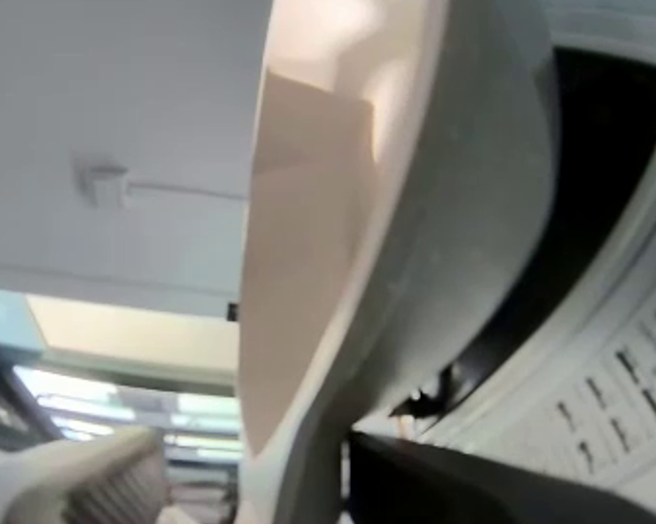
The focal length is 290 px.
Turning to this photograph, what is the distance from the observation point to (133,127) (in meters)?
0.49

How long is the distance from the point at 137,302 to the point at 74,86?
22.86 inches

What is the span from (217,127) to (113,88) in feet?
0.74

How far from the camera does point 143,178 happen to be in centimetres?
55.2

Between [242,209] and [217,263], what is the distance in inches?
6.67

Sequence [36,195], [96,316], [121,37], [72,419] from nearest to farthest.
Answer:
[121,37] → [36,195] → [96,316] → [72,419]

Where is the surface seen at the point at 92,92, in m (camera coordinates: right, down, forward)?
(-0.438, -0.360, 0.424)

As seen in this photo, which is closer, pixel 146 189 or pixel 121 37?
pixel 121 37

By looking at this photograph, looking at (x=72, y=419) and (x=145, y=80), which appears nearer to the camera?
(x=145, y=80)

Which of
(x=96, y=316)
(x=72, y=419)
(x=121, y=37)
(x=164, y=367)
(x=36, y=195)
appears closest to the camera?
(x=121, y=37)

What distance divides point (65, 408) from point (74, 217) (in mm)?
2288

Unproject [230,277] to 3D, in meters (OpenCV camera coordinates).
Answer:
(-0.257, 0.040, 0.753)

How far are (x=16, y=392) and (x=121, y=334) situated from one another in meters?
1.53

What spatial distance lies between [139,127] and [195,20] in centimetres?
23.6

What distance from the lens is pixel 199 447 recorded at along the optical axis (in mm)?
2148

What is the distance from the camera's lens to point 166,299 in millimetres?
731

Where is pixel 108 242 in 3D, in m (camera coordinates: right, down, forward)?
(-0.548, -0.063, 0.608)

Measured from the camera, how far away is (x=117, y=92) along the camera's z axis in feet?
1.45

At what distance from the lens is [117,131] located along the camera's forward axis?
48.3 cm

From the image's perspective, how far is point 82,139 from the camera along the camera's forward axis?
1.525 feet

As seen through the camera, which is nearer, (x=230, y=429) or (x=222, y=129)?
(x=222, y=129)

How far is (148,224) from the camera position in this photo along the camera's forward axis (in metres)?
0.61

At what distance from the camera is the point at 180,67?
45.8 centimetres
